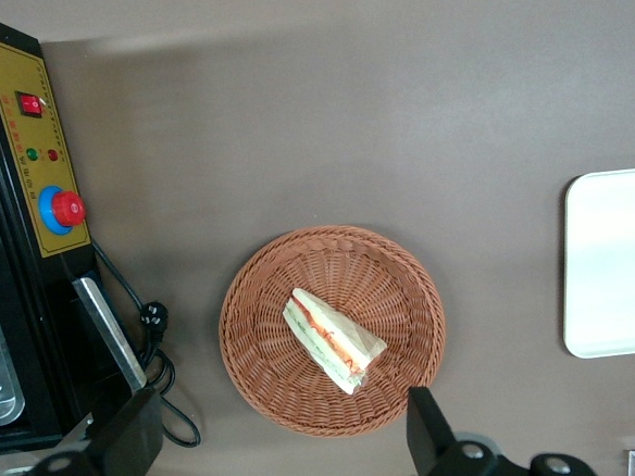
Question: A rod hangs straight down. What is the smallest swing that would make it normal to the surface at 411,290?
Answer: ~61 degrees

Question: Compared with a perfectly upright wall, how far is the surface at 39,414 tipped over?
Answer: ~86 degrees

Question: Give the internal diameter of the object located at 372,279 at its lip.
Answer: ~27.4 cm

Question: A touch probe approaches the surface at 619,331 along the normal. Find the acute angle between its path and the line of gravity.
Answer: ~1 degree

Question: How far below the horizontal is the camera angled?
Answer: ~80 degrees

